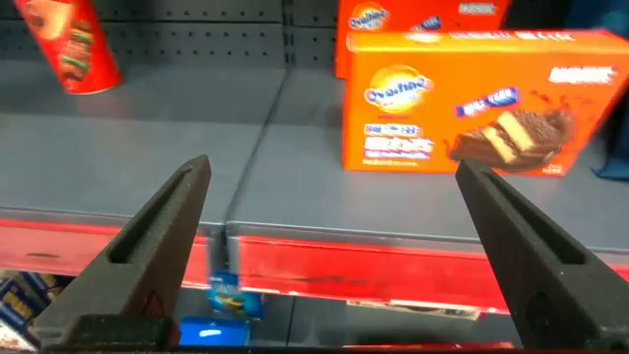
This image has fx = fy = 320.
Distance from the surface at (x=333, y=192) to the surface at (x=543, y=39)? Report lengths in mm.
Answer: ~180 mm
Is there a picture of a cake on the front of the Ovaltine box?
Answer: Yes, the front shows a chocolate-coated cake with a pale filling.
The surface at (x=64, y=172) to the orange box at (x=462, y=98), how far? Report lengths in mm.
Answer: It's about 329 mm.
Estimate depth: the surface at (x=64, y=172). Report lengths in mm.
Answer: It's 276 mm away.
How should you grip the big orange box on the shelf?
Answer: Gently, so it isn't crushed.
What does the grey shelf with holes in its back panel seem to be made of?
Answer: Painted metal.
